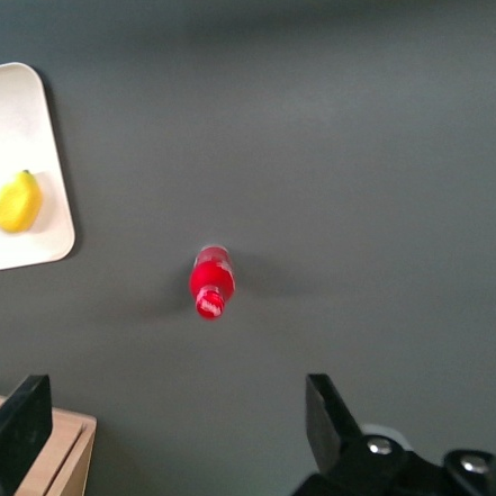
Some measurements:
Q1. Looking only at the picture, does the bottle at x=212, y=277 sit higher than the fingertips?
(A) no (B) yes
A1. (B) yes

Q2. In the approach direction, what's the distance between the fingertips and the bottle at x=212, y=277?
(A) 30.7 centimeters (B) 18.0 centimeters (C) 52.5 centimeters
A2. (A) 30.7 centimeters

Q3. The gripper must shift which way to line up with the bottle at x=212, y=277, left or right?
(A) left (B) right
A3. (B) right

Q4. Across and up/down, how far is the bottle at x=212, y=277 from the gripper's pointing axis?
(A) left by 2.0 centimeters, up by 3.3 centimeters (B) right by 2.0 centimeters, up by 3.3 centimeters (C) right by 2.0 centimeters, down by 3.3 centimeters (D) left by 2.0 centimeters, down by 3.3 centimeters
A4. (C) right by 2.0 centimeters, down by 3.3 centimeters

